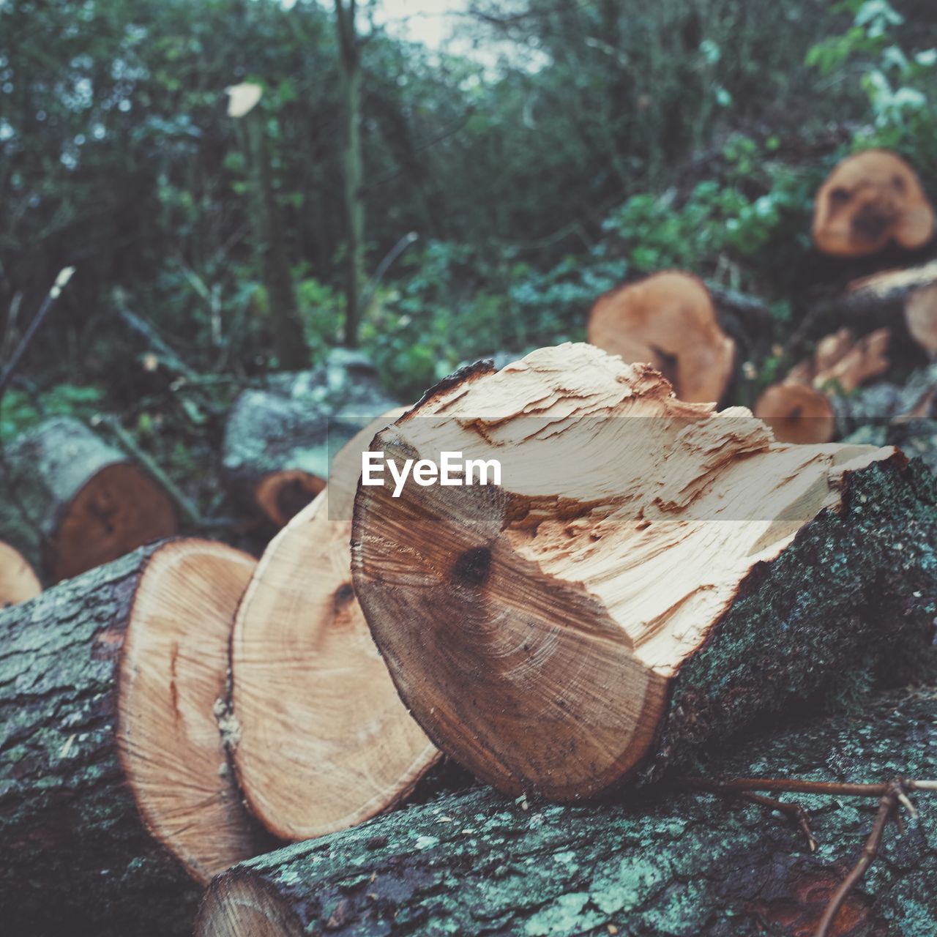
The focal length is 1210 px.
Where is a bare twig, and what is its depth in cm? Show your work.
Pixel: (788, 812)
Edge pixels: (746, 790), (816, 840)
Size in the image = √((816 - 746)² + (840 - 790)²) = 86 px
Physical size ≈ 5.7 cm
Distance = focal length · physical size / size in the image = 1210 · 5.7 / 86 = 80.2 cm
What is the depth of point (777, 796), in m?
0.827
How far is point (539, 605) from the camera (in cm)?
80.5
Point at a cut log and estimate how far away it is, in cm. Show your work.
Pixel: (318, 678)
Edge pixels: (325, 832), (337, 457)
Size in the image = √((337 - 325)² + (832 - 457)²) = 375 px
Physical size ≈ 32.5 cm
Distance = focal length · physical size / size in the image = 1210 · 32.5 / 375 = 104.9 cm
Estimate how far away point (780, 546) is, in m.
0.820
